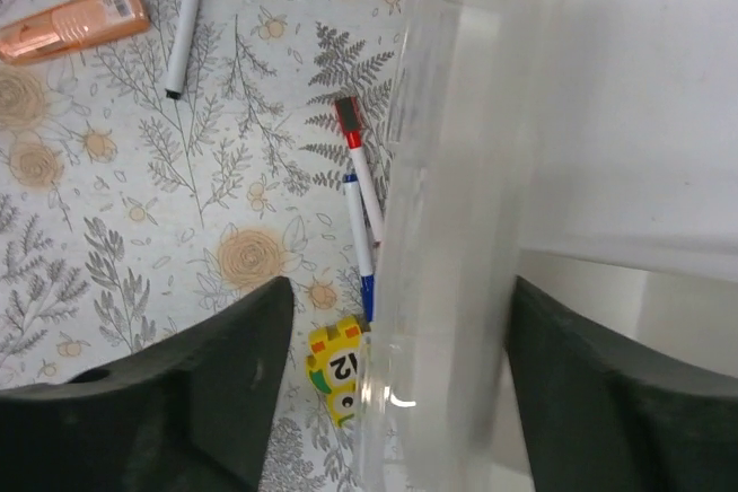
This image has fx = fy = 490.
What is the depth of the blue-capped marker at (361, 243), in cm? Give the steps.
Real span: about 10.4 cm
Opposite edges: (350, 173), (373, 316)
Span in pixels = sqrt((373 - 350)^2 + (316 - 173)^2) = 145 px
Distance from the camera = focal length * real span / span in pixels = 490 * 10.4 / 145 = 35.1 cm
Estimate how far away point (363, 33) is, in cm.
32.9
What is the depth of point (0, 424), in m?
0.046
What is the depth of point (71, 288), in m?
0.313
